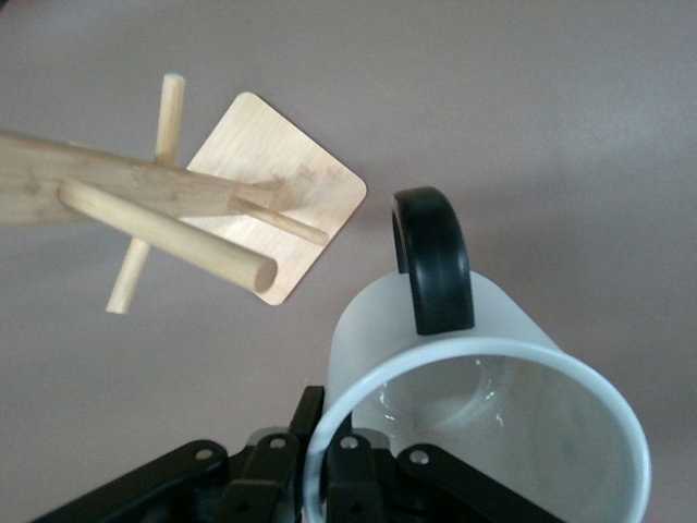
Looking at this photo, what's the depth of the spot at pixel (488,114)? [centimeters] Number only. 41.8
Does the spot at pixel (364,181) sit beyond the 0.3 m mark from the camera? Yes.
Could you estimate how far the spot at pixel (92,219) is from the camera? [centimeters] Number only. 14.4
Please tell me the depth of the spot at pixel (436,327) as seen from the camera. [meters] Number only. 0.111
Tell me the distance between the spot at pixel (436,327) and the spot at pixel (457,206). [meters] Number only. 0.340
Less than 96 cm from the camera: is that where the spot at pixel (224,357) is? Yes.
